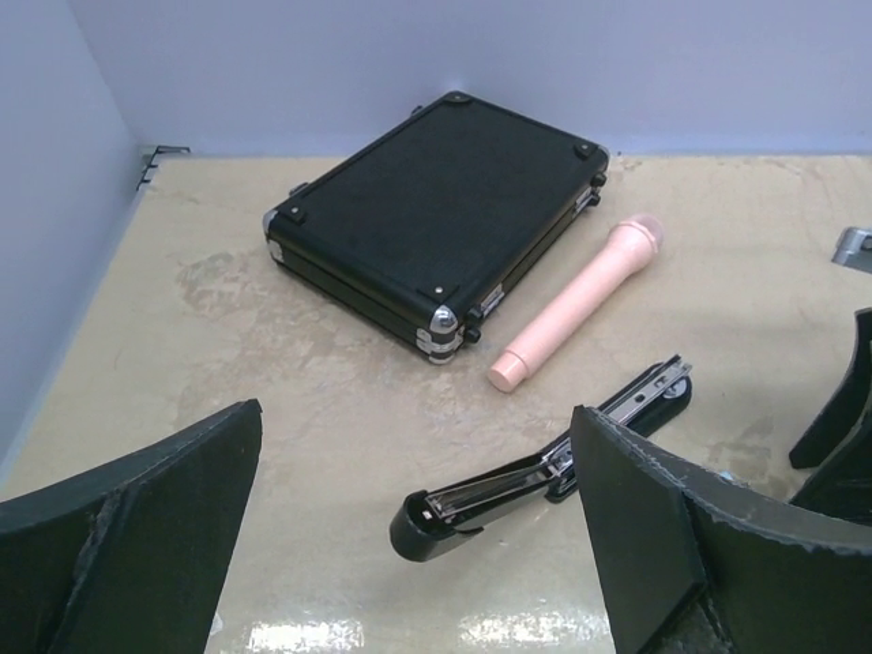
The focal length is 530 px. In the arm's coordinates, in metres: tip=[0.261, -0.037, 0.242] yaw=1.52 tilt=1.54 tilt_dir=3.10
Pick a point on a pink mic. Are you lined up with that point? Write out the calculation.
Pink mic: pixel (634, 241)
Going straight down, the gripper lands at: (428, 612)
Offset right in the picture ≈ 0.182 m
Offset up in the picture ≈ 0.297 m
Picture right, in the arm's axes = (cos(yaw), sin(yaw)) = (cos(1.52), sin(1.52)) = (0.051, 0.999)
Picture up, in the arm's axes = (-sin(yaw), cos(yaw)) = (-0.999, 0.051)
Move = offset right × picture right + offset up × picture up = 0.182 × (0.051, 0.999) + 0.297 × (-0.999, 0.051) = (-0.287, 0.197) m
New position = tip + move = (0.261, -0.037) + (-0.287, 0.197) = (-0.026, 0.160) m
Length of the move = √((-0.287)² + 0.197²) = 0.348 m
Lined up (within 0.02 m)? 0.348 ≥ 0.02, so no
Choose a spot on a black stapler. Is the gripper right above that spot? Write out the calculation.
Black stapler: pixel (433, 523)
Going straight down, the gripper lands at: (428, 612)
Offset right in the picture ≈ 0.004 m
Offset up in the picture ≈ 0.017 m
Picture right, in the arm's axes = (cos(yaw), sin(yaw)) = (cos(1.52), sin(1.52)) = (0.051, 0.999)
Picture up, in the arm's axes = (-sin(yaw), cos(yaw)) = (-0.999, 0.051)
Move = offset right × picture right + offset up × picture up = 0.004 × (0.051, 0.999) + 0.017 × (-0.999, 0.051) = (-0.017, 0.005) m
New position = tip + move = (0.261, -0.037) + (-0.017, 0.005) = (0.244, -0.032) m
Length of the move = √((-0.017)² + 0.005²) = 0.018 m
Lined up (within 0.02 m)? 0.018 < 0.02, so yes
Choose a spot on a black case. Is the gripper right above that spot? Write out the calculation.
Black case: pixel (418, 232)
Going straight down, the gripper lands at: (428, 612)
Offset right in the picture ≈ -0.012 m
Offset up in the picture ≈ 0.280 m
Picture right, in the arm's axes = (cos(yaw), sin(yaw)) = (cos(1.52), sin(1.52)) = (0.051, 0.999)
Picture up, in the arm's axes = (-sin(yaw), cos(yaw)) = (-0.999, 0.051)
Move = offset right × picture right + offset up × picture up = -0.012 × (0.051, 0.999) + 0.280 × (-0.999, 0.051) = (-0.280, 0.002) m
New position = tip + move = (0.261, -0.037) + (-0.280, 0.002) = (-0.019, -0.035) m
Length of the move = √((-0.280)² + 0.002²) = 0.280 m
Lined up (within 0.02 m)? 0.280 ≥ 0.02, so no
